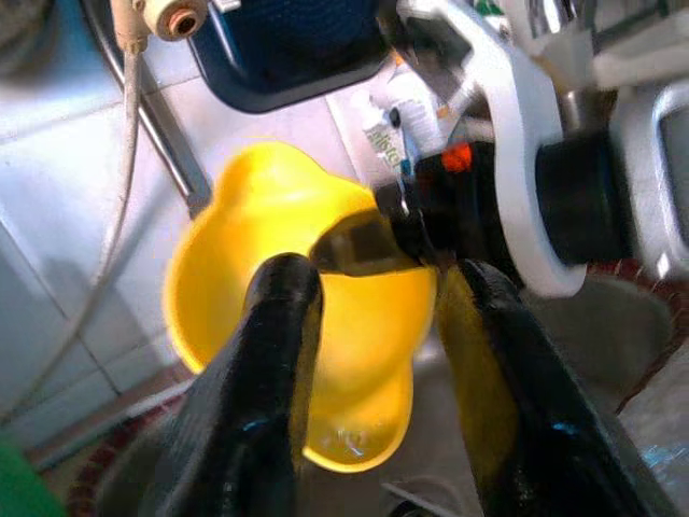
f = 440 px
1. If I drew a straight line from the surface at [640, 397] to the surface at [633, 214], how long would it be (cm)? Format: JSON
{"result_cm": 11.9}
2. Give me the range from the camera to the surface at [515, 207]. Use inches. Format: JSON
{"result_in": 5.0}
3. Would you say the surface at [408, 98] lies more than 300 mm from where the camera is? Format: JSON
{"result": true}
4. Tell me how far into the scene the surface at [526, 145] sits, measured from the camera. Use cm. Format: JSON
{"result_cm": 12.7}
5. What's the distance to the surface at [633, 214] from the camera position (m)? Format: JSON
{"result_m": 0.113}
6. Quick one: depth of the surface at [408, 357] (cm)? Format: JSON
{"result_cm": 18.4}
